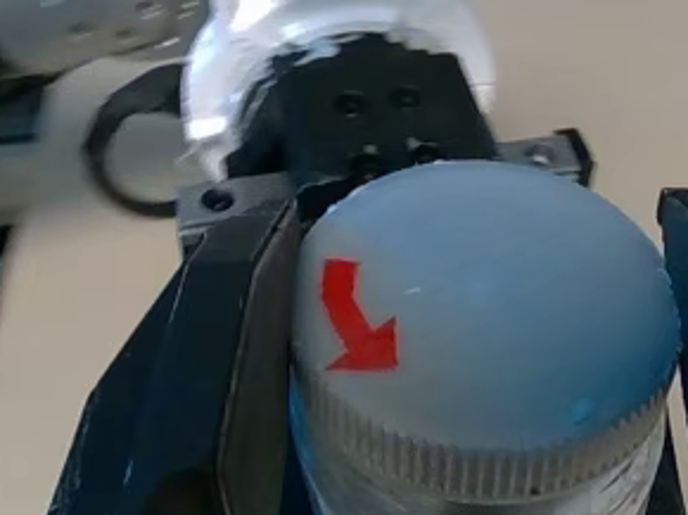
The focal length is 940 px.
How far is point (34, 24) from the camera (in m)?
0.25
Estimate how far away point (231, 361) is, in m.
0.09
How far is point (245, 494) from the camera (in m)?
0.09
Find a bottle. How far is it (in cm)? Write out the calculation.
Location: (485, 314)
Edge pixels: (294, 380), (666, 397)
Apparent size = sqrt((666 - 294)**2 + (397 - 380)**2) = 372 px
Real size ~ 4.4 cm
Depth = focal length * real size / apparent size = 940 * 4.4 / 372 = 11.1 cm
